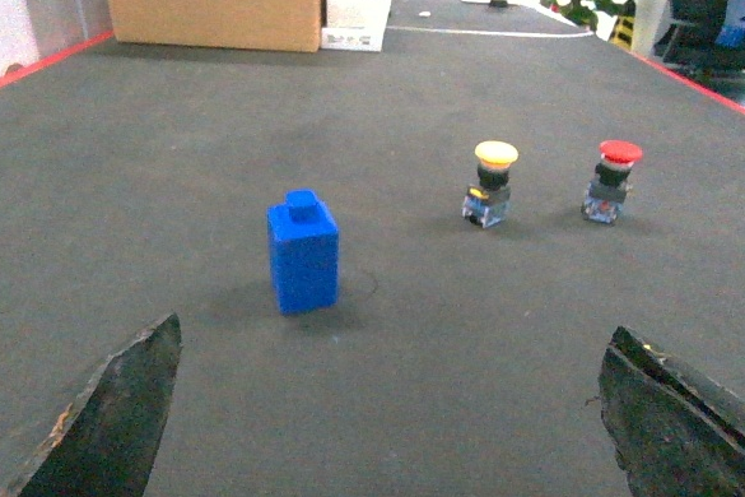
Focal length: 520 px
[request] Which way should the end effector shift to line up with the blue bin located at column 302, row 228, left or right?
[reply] left
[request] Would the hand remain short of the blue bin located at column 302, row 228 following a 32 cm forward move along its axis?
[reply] no
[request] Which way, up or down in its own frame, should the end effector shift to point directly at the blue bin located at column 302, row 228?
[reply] down
